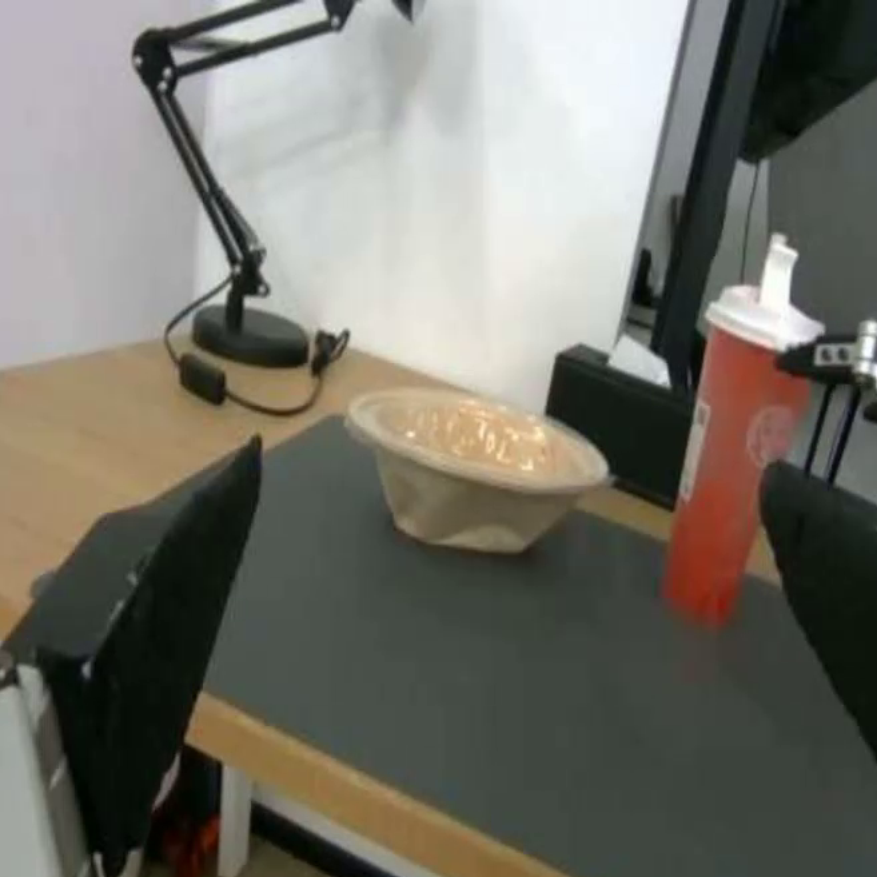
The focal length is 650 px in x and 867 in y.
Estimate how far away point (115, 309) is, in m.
1.052
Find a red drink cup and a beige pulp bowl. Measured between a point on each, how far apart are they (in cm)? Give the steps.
Red drink cup: at (750, 405), depth: about 46.9 cm
Beige pulp bowl: at (479, 475), depth: about 45.6 cm
Offset in the image plane: about 20.0 cm
Depth offset = 46.9 - 45.6 = 1.3 cm
Total distance = sqrt(offset in the image plane^2 + depth offset^2) = sqrt(20.0^2 + 1.3^2) = 20.0 cm
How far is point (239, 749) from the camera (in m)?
0.341
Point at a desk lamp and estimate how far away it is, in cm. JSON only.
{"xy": [234, 331], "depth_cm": 80.2}
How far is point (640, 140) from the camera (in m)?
0.843
